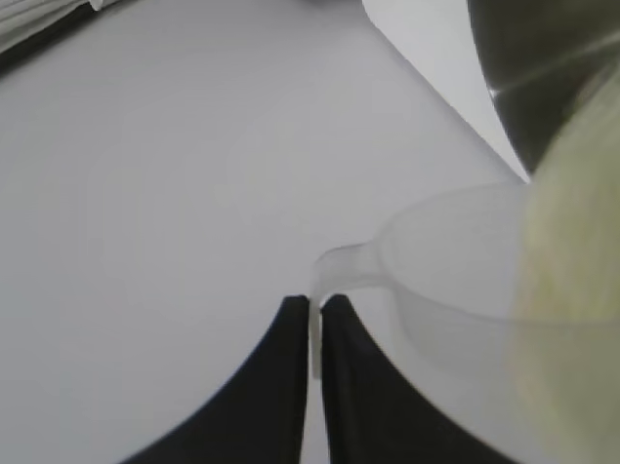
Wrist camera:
Pixel (295,62) appears at a camera distance of 684 millimeters.
The actual distance between pixel (366,429) and pixel (183,77) is close to 686 millimeters.
distance from pixel (295,62) to pixel (252,367) is roughly 646 millimeters
The distance from pixel (217,176) to pixel (224,408) is 519 millimeters.
